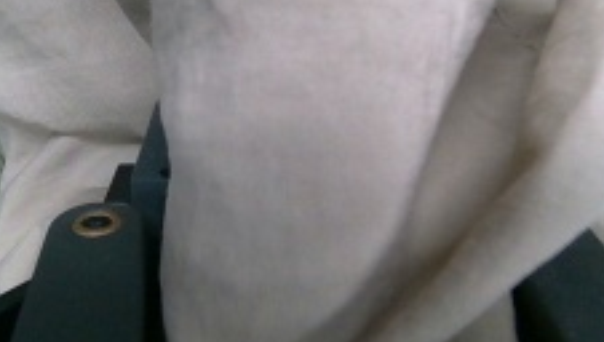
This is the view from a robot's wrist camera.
The point at <543, 231> appears at a camera distance of 7 cm.
The point at <121, 271> appears at a camera distance of 7 cm.
The point at <124, 249> appears at a camera distance of 7 cm.
The point at <559, 311> appears at a camera distance of 7 cm.
The point at <557, 281> appears at a camera distance of 7 cm.
The point at <129, 263> appears at a camera distance of 7 cm.
The point at <506, 263> is at a depth of 7 cm.
